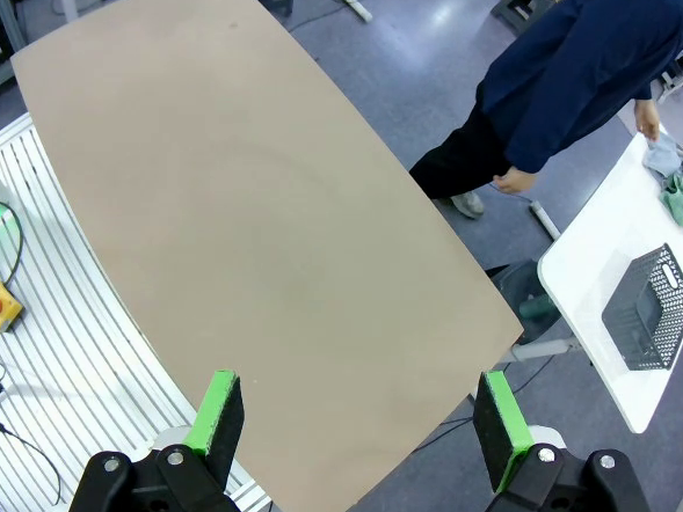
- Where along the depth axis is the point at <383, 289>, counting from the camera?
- Roughly 0.77 m from the viewpoint.
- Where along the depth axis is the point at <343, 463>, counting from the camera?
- Roughly 0.65 m from the viewpoint.
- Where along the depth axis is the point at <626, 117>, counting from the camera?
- Roughly 2.87 m from the viewpoint.
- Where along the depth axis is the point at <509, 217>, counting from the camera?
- Roughly 2.07 m from the viewpoint.
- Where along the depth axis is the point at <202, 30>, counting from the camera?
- Roughly 0.83 m from the viewpoint.
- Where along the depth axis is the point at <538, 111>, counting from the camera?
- Roughly 0.78 m from the viewpoint.
